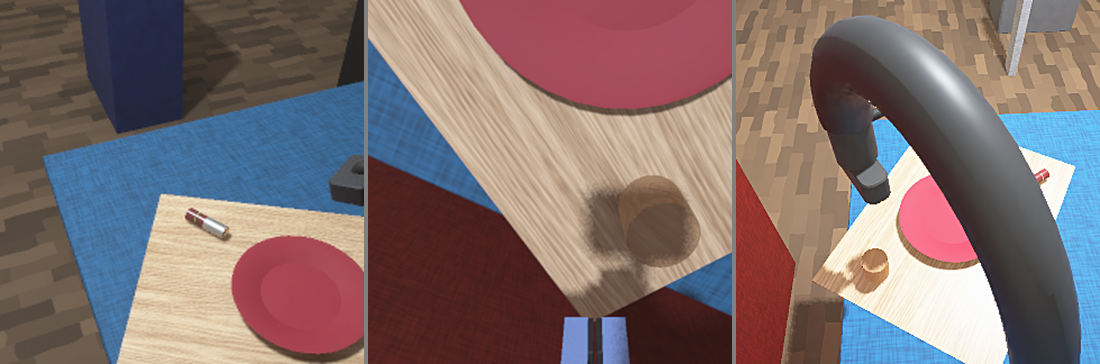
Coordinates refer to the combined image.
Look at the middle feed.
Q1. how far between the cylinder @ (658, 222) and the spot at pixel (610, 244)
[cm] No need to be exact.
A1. 6 cm

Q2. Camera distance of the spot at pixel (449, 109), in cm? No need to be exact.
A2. 26 cm

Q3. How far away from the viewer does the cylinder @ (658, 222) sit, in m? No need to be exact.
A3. 0.24 m

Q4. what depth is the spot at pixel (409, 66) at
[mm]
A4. 252 mm

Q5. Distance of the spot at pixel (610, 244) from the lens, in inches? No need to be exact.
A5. 12 in

